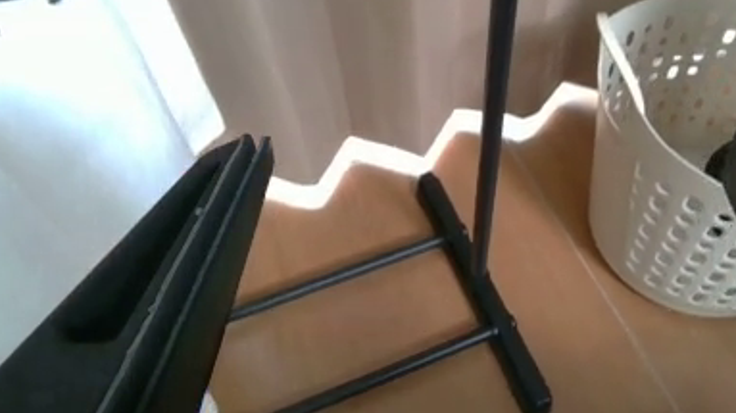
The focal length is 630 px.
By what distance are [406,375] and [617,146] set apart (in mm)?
413

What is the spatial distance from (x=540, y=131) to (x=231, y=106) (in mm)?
539

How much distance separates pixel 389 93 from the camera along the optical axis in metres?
0.950

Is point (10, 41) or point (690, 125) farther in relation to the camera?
point (690, 125)

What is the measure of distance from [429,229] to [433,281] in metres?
0.093

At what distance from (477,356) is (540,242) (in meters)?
0.216

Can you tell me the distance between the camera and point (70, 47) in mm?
428

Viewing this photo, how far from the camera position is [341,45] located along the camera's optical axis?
2.957 ft

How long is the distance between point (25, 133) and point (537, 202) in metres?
0.771

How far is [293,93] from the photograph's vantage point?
2.881 ft

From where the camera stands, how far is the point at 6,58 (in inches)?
15.44

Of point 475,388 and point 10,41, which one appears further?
point 475,388

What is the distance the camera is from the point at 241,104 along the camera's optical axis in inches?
34.47

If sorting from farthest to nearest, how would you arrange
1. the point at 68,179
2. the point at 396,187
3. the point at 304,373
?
the point at 396,187 > the point at 304,373 > the point at 68,179

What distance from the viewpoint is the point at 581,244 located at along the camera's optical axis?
0.960 metres

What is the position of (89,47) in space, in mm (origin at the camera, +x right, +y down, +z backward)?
(-182, -106, -441)

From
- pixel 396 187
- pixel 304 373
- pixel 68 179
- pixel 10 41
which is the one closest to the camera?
pixel 10 41

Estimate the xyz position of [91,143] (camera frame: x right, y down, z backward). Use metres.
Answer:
(-0.188, -0.045, -0.464)

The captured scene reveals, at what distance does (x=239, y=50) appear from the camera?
0.791 meters

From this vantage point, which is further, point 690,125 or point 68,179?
point 690,125

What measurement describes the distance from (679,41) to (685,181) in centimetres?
33.1

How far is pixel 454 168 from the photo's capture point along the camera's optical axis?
107.3cm

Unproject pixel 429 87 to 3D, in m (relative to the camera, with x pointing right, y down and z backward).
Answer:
(0.095, -0.180, -0.945)
